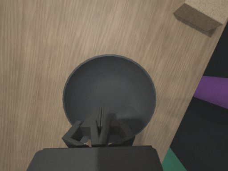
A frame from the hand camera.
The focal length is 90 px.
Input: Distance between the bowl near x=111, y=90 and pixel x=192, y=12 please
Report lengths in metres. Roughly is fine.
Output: 0.20 meters
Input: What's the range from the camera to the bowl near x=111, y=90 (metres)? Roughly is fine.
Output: 0.20 meters
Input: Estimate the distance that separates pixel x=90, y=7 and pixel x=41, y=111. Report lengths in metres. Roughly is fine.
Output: 0.23 meters
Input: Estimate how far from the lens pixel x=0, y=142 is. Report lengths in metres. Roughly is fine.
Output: 0.22 meters
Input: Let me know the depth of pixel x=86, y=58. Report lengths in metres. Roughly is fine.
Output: 0.19 meters
